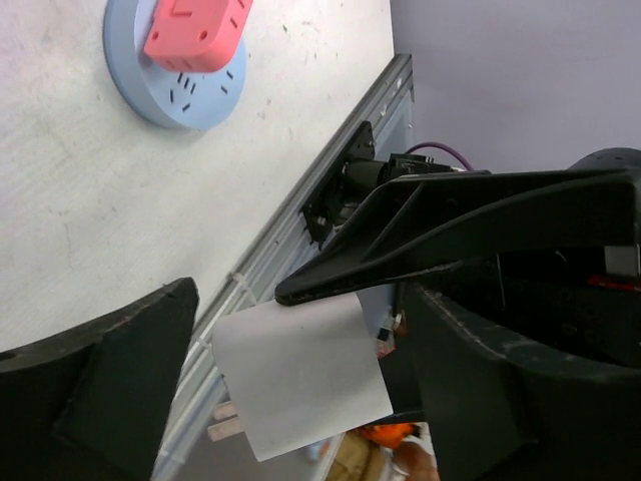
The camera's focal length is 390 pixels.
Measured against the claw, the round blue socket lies left.
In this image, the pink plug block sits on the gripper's left.
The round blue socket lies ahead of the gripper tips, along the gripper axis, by 164 mm.
